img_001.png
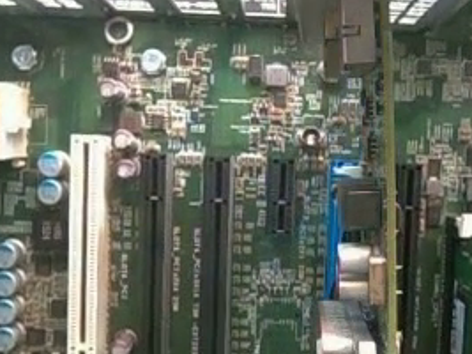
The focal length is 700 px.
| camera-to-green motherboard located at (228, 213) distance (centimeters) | 23.0 |
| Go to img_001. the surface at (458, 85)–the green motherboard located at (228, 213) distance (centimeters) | 8.7 |
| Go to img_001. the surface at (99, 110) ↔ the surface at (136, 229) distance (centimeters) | 4.1 |
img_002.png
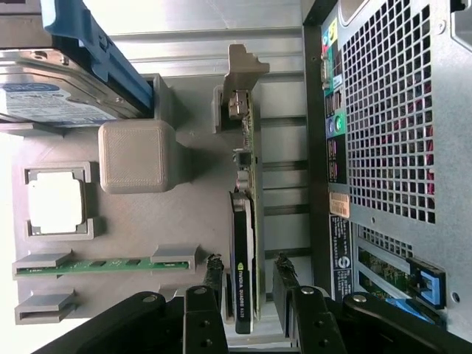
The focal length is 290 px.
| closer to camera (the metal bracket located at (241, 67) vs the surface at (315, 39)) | metal bracket located at (241, 67) |
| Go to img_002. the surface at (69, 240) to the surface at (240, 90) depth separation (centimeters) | 8.0 |
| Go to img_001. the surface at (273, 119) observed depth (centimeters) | 23.1 |
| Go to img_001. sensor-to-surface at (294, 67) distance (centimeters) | 23.1 |
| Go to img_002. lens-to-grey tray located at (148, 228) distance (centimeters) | 25.5 |
